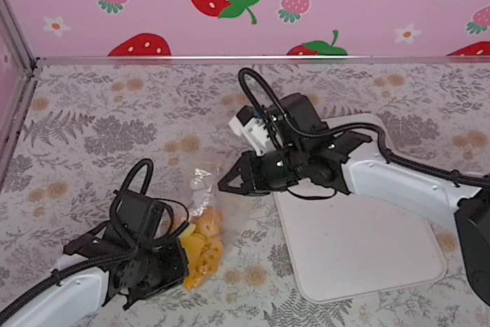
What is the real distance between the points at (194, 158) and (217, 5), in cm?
36.0
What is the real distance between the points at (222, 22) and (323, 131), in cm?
52.8
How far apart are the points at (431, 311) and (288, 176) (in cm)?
35.4
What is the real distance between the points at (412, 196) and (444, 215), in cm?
4.4
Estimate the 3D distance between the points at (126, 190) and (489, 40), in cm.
95.9
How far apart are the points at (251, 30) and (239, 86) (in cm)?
43.0
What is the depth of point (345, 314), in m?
0.87
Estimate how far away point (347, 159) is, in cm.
66.7
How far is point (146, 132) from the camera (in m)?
1.10
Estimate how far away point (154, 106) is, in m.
1.16
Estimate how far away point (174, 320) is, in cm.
85.8
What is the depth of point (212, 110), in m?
1.15
